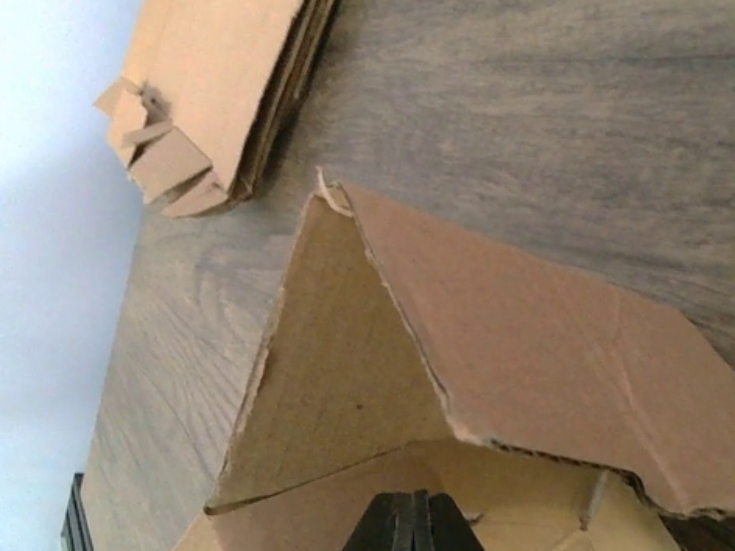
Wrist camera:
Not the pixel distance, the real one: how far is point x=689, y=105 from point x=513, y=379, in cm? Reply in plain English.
Taking depth into account, point x=689, y=105 and point x=513, y=379 are 10.1 cm apart.
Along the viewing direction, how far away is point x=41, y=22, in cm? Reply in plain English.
The z-distance from the camera to point x=41, y=22 is 59.2 cm.
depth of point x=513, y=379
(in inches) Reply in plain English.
The range from the camera to point x=513, y=379 is 3.0 in.
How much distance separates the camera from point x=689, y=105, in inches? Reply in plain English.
From where the picture was taken, point x=689, y=105 is about 5.5 in away.
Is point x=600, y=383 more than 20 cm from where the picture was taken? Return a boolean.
False
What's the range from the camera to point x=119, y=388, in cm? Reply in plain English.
Point x=119, y=388 appears at a camera distance of 56.9 cm.
